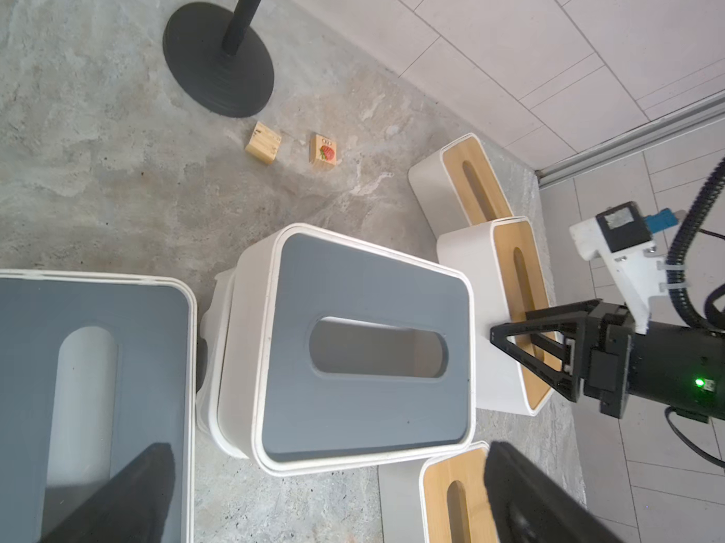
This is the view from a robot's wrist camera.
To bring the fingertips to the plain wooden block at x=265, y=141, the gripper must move seven centimetres to the left, two centimetres up and thirty-one centimetres forward.
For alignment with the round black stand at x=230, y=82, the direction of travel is left.
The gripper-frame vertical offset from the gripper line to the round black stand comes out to eight centimetres up.
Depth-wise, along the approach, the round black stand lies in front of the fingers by thirty-three centimetres.
